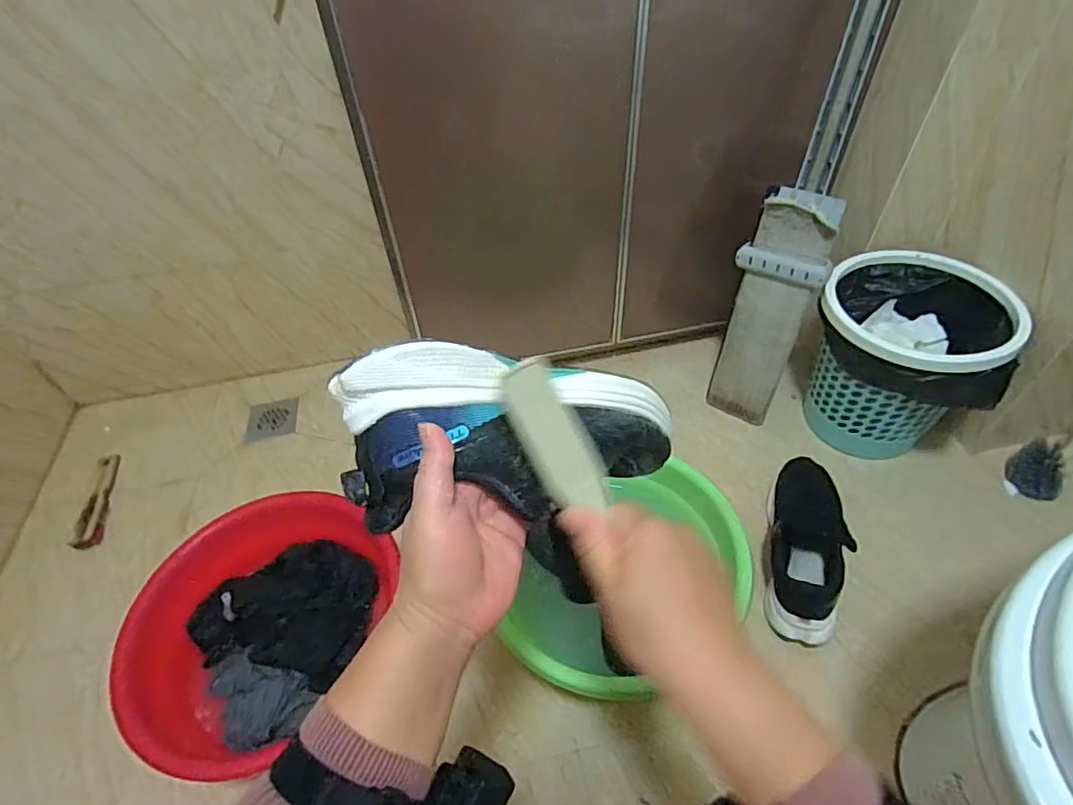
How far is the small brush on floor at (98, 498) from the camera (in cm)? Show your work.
Edge pixels: (112, 454), (84, 549)
Real size ≈ 18.6 cm
Size in pixels = √((112 − 84)² + (549 − 454)²) = 99 px
Focal length ≈ 560 px
Distance = focal length × real size / size in pixels = 560 × 18.6 / 99 = 105.2 cm
